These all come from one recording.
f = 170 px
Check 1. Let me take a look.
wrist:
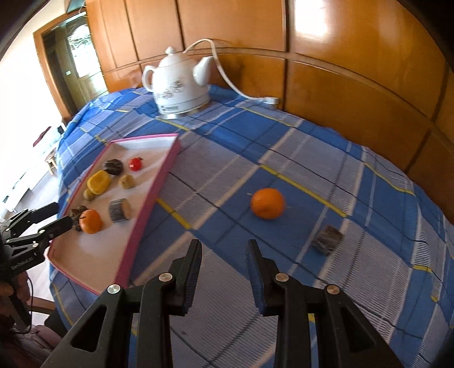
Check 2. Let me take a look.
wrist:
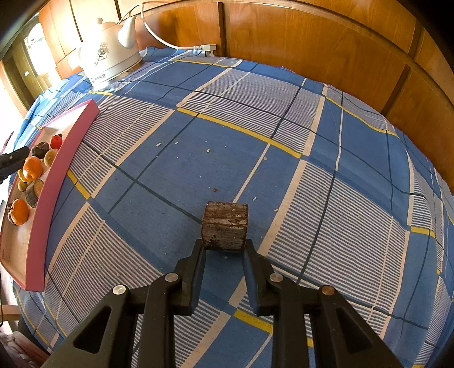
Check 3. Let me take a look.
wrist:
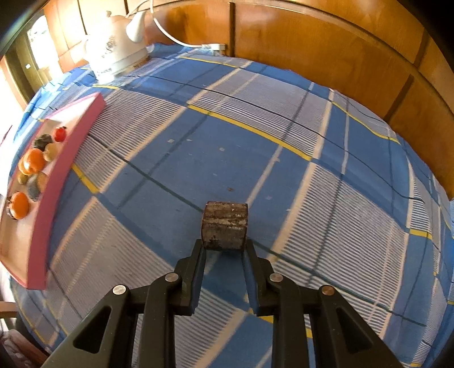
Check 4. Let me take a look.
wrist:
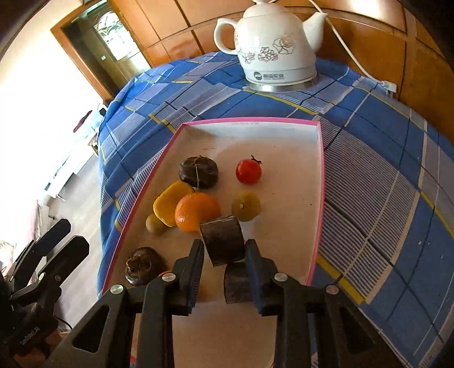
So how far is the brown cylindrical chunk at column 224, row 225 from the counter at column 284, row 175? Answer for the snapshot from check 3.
3.5 inches.
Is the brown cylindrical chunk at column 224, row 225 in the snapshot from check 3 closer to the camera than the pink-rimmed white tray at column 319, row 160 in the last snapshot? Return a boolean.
True
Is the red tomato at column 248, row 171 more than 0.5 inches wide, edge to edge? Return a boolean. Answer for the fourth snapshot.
True
